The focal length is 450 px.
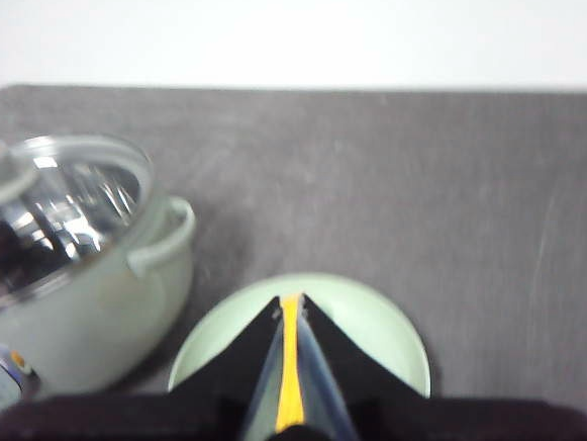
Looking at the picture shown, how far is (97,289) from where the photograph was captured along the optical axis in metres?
0.325

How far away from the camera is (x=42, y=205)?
45.8 cm

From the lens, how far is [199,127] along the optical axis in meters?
0.751

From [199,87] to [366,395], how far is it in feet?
2.894

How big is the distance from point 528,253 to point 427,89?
388 millimetres

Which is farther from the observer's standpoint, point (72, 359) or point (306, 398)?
point (72, 359)

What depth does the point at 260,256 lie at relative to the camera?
1.635 feet

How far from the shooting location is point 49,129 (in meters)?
0.825

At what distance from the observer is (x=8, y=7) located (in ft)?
3.016

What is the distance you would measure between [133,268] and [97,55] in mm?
748

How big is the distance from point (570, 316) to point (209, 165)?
472mm

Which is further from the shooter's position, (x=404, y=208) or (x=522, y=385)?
(x=404, y=208)

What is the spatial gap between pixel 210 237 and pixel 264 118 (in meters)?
0.287

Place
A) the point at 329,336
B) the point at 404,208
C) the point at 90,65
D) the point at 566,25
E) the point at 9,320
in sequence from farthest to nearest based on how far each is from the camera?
the point at 90,65, the point at 566,25, the point at 404,208, the point at 9,320, the point at 329,336

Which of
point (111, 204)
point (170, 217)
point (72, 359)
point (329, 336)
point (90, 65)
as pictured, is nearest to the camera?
point (329, 336)

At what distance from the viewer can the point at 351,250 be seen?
48.6cm

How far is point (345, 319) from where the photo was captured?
410 mm

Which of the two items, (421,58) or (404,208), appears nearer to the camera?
(404,208)

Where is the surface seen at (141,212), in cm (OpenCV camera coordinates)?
(-11.8, -0.6, 35.5)

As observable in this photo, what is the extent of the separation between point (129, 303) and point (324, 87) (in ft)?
1.896

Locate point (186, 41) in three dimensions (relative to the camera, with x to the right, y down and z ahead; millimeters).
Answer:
(-198, -330, 844)

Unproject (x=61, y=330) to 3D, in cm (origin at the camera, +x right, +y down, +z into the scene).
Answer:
(-16.0, 7.5, 31.4)

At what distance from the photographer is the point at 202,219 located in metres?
0.562
